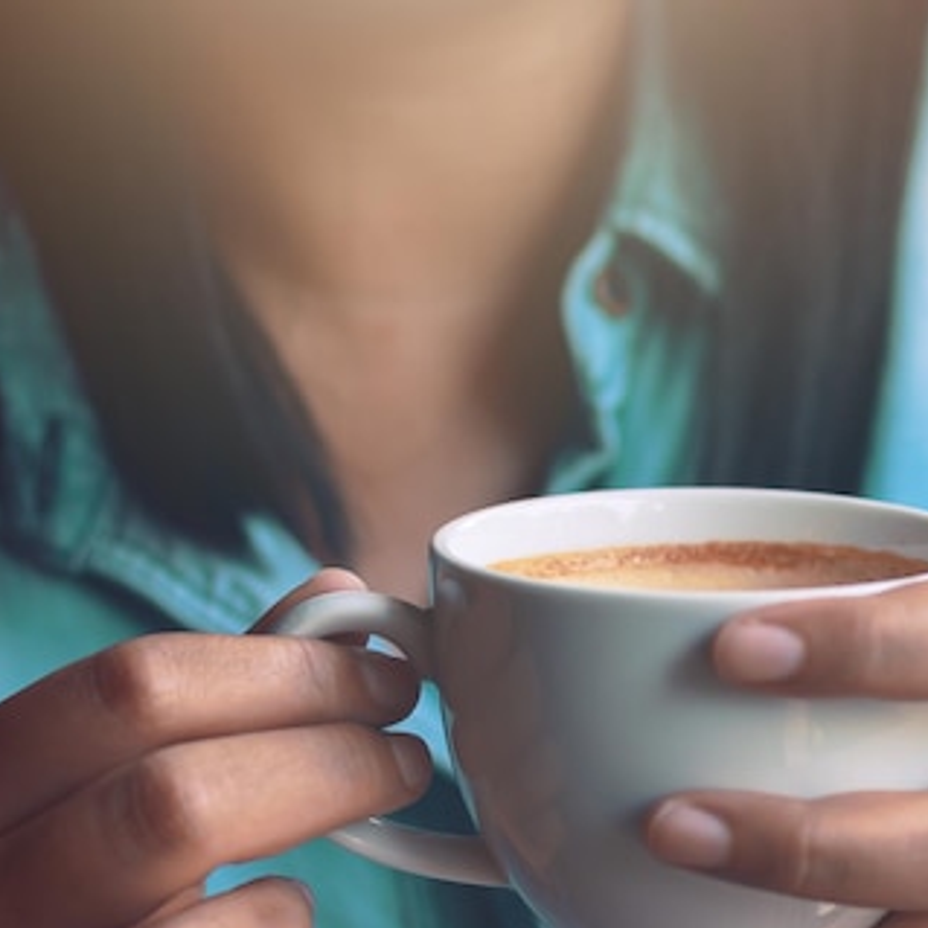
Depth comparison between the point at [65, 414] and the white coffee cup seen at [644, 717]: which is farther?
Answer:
The point at [65, 414].
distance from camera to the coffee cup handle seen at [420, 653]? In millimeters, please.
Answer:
Approx. 339mm.
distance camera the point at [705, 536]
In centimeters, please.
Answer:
Approx. 38.2cm.
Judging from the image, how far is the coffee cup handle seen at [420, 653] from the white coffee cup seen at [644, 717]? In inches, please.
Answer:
Approx. 2.0in.
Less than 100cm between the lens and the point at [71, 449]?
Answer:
Yes.
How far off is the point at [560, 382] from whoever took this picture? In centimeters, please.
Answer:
Approx. 49.9cm.
